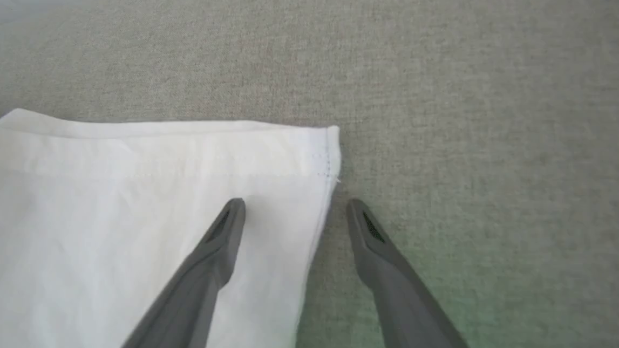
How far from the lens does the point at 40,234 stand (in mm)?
139

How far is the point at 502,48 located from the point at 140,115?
196 millimetres

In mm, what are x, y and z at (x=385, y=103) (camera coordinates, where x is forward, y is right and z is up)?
(129, 36, 33)

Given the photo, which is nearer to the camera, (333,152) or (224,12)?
(333,152)

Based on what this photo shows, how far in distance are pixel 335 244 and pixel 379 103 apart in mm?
70

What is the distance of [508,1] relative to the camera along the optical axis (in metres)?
0.135

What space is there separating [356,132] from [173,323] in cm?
10.2

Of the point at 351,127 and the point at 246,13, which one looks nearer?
the point at 351,127

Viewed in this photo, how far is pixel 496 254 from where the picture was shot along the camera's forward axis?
105 millimetres

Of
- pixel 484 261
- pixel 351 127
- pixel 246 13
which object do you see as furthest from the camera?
pixel 246 13

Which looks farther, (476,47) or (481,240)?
(476,47)

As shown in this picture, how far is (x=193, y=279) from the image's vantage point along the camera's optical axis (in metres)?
0.072

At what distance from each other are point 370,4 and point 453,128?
8.5cm

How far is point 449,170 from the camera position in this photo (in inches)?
4.57

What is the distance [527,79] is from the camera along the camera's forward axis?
0.123 meters

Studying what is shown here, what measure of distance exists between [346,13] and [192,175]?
0.401 ft

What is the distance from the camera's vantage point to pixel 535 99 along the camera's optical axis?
11.9cm

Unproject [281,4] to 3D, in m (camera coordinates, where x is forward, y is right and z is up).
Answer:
(0.160, -0.017, 0.103)

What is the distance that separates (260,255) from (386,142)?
0.076 m

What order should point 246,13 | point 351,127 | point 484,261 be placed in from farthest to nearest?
point 246,13, point 351,127, point 484,261

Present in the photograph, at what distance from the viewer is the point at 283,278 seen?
114mm

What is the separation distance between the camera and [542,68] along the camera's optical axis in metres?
0.123

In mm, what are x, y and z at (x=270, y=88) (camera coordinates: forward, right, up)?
(142, -22, 46)
